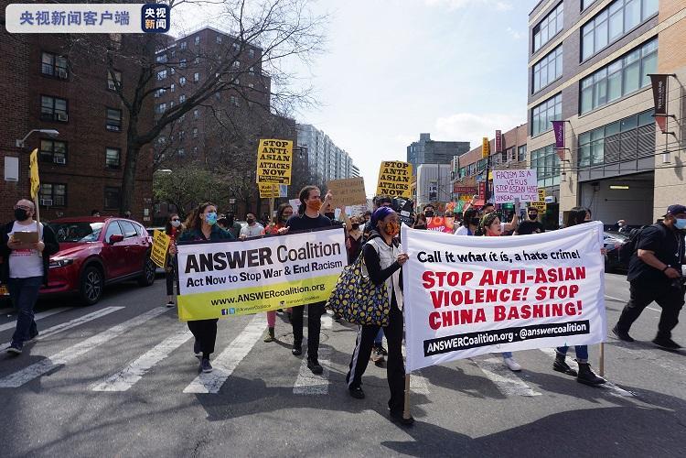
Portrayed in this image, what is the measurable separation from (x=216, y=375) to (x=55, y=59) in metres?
32.8

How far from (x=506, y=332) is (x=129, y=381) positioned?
3.65 metres

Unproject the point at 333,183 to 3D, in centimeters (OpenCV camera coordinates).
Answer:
(-20, -93, 956)

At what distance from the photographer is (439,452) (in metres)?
3.29

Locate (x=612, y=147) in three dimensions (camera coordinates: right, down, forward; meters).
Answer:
(14.79, -4.45, 25.62)

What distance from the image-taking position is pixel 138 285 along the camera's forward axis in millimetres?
11617

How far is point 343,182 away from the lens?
9578 mm

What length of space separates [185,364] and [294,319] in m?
1.34

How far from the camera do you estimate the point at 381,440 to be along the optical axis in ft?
11.3

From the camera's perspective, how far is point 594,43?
27672mm

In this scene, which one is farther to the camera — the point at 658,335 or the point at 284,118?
the point at 284,118

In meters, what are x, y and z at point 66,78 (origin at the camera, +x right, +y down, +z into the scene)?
(-17.99, -9.79, 30.34)

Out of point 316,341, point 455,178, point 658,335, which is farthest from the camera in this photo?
point 455,178

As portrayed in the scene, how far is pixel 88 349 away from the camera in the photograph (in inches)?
228

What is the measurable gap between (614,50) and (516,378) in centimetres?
2673

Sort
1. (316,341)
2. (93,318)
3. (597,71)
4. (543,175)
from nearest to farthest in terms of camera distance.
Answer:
(316,341) < (93,318) < (597,71) < (543,175)

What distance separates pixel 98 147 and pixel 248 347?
104 ft

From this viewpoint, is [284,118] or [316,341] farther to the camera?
[284,118]

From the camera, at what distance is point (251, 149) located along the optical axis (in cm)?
4138

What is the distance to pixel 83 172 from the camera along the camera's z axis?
31.6 m

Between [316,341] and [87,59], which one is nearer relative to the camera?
[316,341]

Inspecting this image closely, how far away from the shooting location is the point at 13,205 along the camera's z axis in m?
20.7

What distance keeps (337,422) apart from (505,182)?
435 inches
